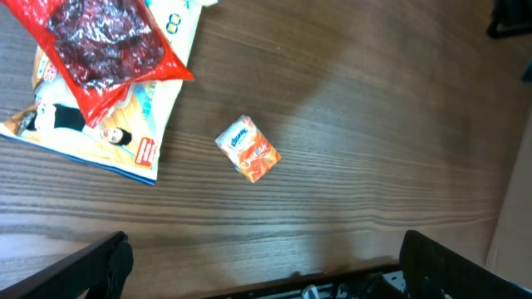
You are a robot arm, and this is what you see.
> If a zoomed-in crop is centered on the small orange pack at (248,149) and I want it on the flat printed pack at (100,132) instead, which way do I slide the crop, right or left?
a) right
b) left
b
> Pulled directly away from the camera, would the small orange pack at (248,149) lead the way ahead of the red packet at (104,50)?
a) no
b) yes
b
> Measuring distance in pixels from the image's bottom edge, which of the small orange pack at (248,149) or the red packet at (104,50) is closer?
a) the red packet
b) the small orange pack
b
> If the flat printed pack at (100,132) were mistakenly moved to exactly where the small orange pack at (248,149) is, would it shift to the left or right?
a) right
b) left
a
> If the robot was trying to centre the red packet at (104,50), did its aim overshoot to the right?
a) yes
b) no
a
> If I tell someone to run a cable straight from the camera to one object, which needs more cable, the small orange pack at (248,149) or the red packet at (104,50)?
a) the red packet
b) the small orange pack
b
